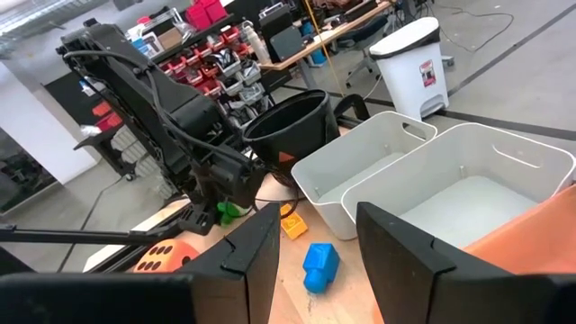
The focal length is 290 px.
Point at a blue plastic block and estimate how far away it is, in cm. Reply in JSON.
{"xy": [322, 259], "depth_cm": 36.0}
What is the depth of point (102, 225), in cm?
325.2
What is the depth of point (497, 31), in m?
2.746
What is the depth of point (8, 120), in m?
3.962
